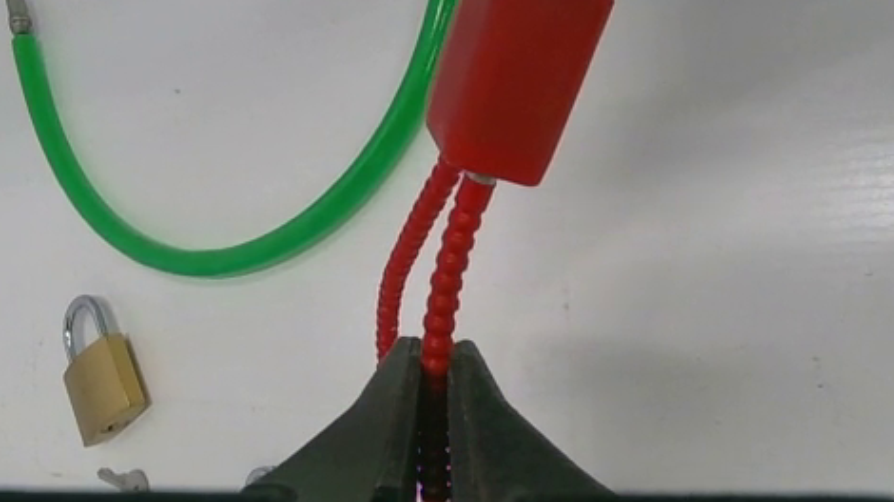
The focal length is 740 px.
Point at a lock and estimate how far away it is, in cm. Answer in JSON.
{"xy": [107, 390], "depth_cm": 35.6}
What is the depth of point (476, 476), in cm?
8.0
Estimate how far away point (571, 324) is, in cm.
23.2
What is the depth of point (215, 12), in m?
0.33
